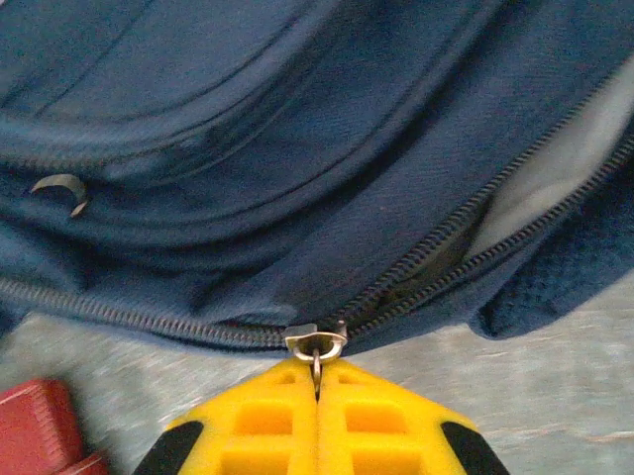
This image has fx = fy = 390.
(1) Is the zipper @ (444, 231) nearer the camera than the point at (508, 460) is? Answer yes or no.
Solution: Yes.
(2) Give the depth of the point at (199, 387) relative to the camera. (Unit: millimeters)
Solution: 172 millimeters.
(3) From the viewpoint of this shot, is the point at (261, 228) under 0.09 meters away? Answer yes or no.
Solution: No.
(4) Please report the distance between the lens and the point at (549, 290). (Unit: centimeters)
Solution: 12.7 centimeters.
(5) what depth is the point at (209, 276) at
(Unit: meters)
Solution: 0.128 meters.
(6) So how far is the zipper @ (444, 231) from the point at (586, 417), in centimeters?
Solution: 10.3 centimeters.
